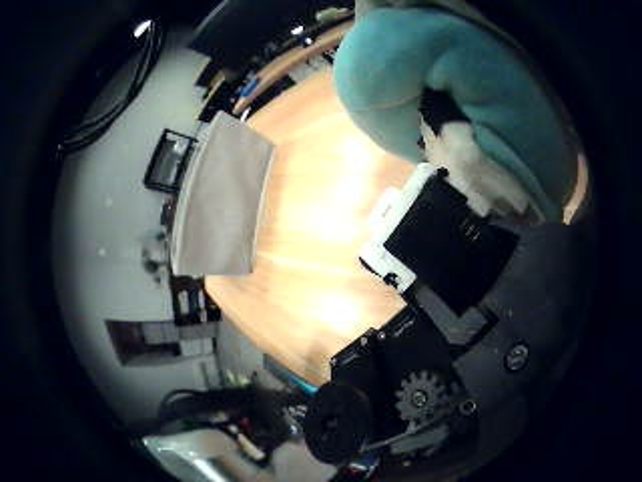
What's the range from the camera to the surface at (x=221, y=131) (centimetres)? Answer in JSON.
Answer: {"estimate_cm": 22.1}
Say how far the surface at (x=319, y=179) is from the surface at (x=221, y=131). I need it in centimetres. Answer in JSON.
Answer: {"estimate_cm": 22.0}
Which of the surface at (x=352, y=167) or the surface at (x=360, y=322) is the shorter distance from the camera? Answer in JSON.
Answer: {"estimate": "surface at (x=360, y=322)"}
Tell me how far into the scene the surface at (x=324, y=270) sits, measured from the camera. I need it in centimetres. Answer in JSON.
Answer: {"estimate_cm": 21.4}
The surface at (x=332, y=161) nearer to the lens than the surface at (x=217, y=326)? Answer in JSON.
Answer: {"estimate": true}
Camera-to-surface at (x=319, y=179) range (centimetres)? Answer in JSON.
Answer: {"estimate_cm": 24.1}
Kindly provide the distance between the surface at (x=332, y=161) and the surface at (x=217, y=326). I need it in centimetres. Answer in JSON.
Answer: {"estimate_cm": 326.9}
